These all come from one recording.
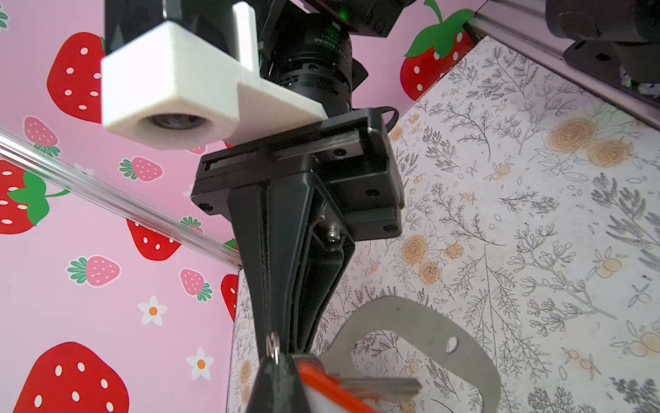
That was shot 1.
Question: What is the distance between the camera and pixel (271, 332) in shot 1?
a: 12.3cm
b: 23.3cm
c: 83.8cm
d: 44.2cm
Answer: a

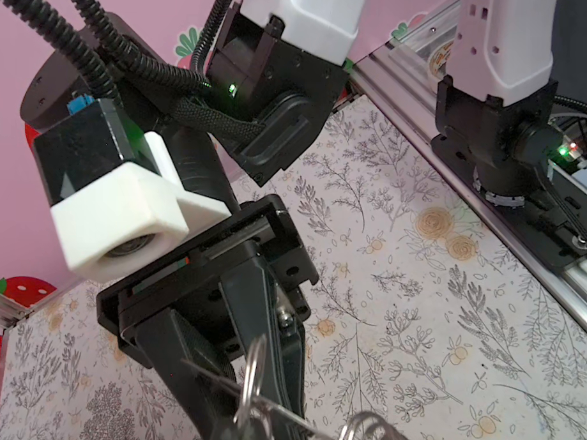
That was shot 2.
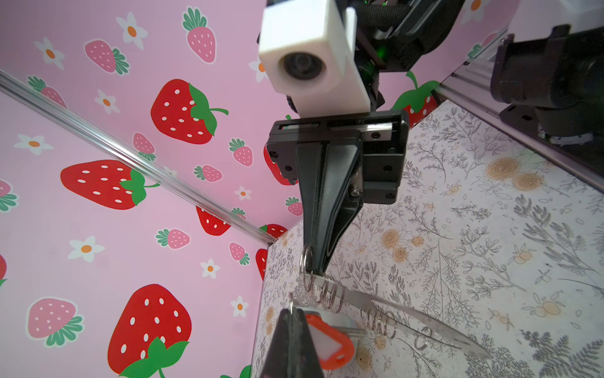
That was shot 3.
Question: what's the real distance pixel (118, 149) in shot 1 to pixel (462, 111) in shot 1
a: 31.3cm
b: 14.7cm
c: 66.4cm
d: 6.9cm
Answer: c

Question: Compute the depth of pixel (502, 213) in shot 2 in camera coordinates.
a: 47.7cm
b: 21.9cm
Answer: a

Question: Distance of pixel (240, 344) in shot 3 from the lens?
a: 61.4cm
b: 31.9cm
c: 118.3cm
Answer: a

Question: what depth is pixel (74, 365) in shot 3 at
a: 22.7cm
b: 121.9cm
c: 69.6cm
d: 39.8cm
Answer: d

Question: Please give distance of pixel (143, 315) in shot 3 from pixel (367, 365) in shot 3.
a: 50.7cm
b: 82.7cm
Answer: a

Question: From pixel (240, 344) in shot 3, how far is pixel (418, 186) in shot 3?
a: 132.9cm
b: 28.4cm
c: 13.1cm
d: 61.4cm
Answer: d

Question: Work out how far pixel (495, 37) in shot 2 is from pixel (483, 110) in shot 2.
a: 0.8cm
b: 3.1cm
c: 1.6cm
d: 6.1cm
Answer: d

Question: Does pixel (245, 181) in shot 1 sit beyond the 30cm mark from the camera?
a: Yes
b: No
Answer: b

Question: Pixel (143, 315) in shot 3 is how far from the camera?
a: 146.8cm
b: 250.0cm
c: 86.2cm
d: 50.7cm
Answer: d

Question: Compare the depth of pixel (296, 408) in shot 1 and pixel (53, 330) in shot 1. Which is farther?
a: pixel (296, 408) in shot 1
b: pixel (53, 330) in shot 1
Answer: b

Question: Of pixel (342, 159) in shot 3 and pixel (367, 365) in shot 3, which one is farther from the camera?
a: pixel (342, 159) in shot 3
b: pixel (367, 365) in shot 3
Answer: b

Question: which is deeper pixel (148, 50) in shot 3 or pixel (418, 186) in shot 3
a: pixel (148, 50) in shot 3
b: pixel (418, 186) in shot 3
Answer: a

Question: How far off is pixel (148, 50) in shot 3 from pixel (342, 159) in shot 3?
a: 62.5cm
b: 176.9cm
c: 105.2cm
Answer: a

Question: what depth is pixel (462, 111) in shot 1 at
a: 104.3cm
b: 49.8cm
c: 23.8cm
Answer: b

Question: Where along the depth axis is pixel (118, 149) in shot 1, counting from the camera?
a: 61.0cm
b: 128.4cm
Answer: a

